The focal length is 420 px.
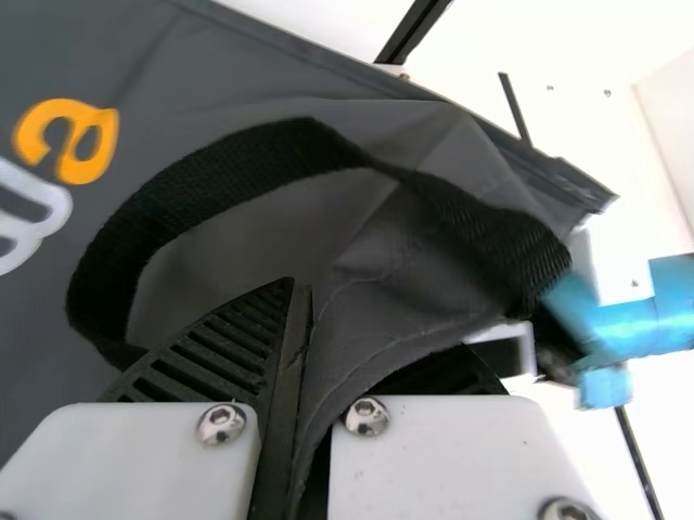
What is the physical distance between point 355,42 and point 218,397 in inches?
17.18

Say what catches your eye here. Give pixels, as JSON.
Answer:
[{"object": "looped black strap", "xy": [205, 173]}]

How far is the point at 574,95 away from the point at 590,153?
0.10 metres

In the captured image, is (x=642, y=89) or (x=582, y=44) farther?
(x=642, y=89)

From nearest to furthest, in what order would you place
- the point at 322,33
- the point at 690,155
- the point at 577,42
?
the point at 322,33, the point at 577,42, the point at 690,155

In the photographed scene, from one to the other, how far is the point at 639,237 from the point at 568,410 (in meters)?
0.30

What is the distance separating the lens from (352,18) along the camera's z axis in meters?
0.41

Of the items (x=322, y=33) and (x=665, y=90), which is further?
(x=665, y=90)

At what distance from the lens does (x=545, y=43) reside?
0.53 m

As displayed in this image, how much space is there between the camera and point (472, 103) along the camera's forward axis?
1.738 ft

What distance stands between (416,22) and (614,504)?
1.823 ft

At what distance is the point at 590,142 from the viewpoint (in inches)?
24.16

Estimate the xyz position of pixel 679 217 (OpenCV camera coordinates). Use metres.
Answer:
(0.523, -0.057, 0.658)

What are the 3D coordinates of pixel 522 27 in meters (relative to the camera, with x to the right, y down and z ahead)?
(0.205, -0.264, 0.489)

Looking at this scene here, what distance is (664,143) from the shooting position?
68.2 centimetres

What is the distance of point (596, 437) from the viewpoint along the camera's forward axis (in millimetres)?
469

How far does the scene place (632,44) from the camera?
0.59 metres

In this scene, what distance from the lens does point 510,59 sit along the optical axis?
1.799ft
